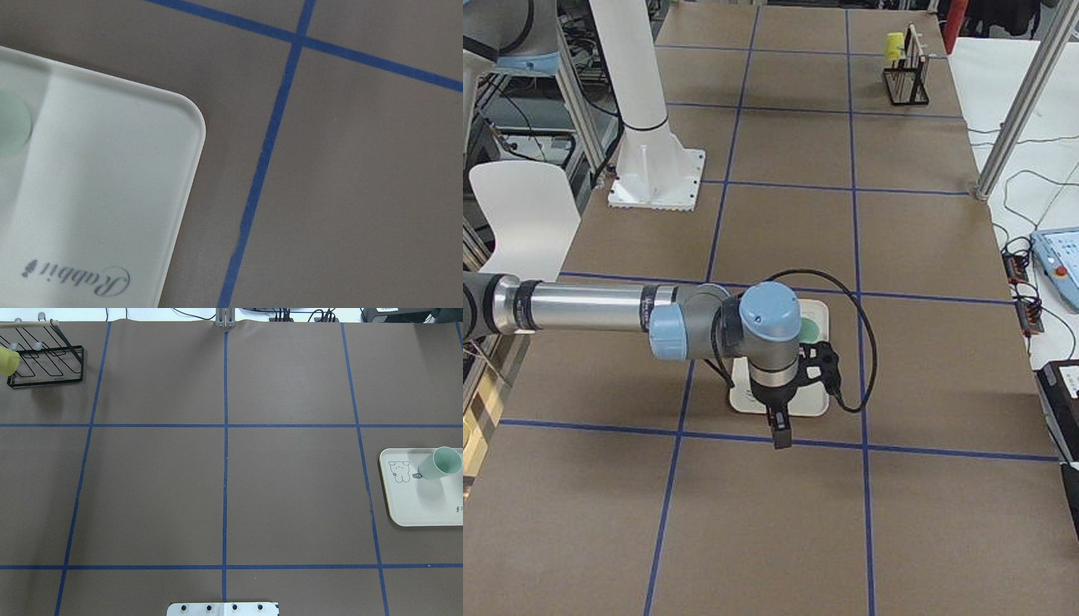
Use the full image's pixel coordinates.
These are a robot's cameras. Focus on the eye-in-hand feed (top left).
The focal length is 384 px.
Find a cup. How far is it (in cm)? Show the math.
Position in the image: (10, 125)
Endpoints: (15, 97), (15, 153)
Size in the image = 153 - 97 = 56 px
True size ≈ 4.8 cm
Depth = focal length * true size / size in the image = 384 * 4.8 / 56 = 32.9 cm
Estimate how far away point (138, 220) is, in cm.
33.4
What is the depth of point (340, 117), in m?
0.35
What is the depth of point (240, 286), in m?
0.34
